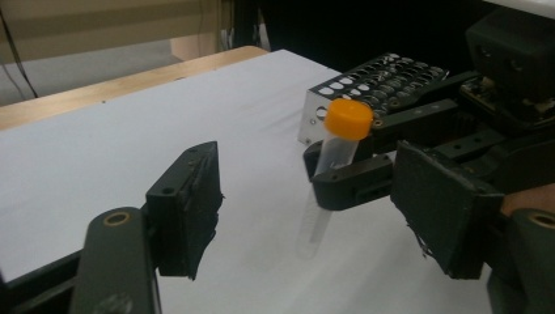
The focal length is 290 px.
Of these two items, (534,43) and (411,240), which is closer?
(534,43)

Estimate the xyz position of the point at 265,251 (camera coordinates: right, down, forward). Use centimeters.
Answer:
(-1.1, 8.2, 24.7)

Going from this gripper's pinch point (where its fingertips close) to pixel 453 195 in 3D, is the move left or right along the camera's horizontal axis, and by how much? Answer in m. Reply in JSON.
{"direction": "right", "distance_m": 0.037}

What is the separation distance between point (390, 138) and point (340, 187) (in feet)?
0.18

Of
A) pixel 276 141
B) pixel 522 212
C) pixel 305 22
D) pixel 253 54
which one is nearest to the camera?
pixel 522 212

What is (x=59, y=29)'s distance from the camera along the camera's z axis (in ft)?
4.01

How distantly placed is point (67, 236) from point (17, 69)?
1.40 meters

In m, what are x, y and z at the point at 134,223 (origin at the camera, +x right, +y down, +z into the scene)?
(-0.035, 0.016, 0.069)

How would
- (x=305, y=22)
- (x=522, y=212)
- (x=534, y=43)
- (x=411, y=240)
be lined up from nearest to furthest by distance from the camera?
(x=522, y=212) < (x=534, y=43) < (x=411, y=240) < (x=305, y=22)

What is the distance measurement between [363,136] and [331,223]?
0.550 feet

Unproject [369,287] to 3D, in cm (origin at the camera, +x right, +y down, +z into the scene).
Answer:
(7.6, 10.7, 23.2)

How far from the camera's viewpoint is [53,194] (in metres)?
0.27

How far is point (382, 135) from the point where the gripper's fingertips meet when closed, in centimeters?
7.5

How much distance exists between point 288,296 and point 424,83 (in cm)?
33.3

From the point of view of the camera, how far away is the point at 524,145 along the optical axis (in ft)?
0.39

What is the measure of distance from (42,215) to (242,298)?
194 mm

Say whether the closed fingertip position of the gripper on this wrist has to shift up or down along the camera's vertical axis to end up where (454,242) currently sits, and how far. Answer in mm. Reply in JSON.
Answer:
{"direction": "down", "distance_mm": 20}

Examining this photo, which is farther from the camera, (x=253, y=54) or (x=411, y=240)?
(x=253, y=54)

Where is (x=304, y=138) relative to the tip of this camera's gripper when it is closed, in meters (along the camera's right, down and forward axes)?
(0.025, -0.027, 0.258)

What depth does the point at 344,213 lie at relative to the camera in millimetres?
290

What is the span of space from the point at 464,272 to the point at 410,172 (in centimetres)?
3.2

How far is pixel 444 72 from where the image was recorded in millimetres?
431

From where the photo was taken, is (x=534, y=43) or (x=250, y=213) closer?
(x=534, y=43)

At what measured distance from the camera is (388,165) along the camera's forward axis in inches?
5.26

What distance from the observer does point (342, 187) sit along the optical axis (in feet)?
0.45

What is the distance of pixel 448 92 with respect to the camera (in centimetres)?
17.1

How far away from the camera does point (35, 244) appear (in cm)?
22.9
